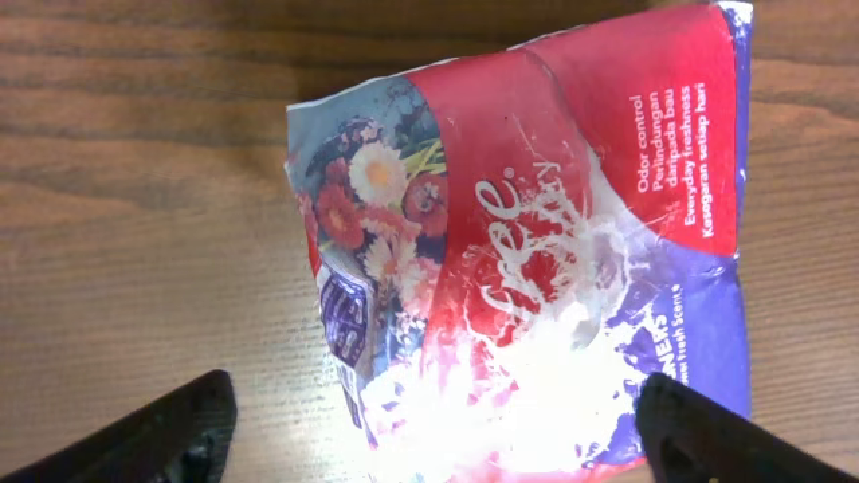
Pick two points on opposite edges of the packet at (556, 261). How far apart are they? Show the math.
Real size ≈ 10.9 cm
Opposite edges: (323, 317), (738, 218)
Size in pixels = sqrt((738 - 323)^2 + (317 - 218)^2) = 427 px
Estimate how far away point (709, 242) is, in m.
0.111
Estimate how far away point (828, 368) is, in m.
0.205
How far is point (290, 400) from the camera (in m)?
0.170
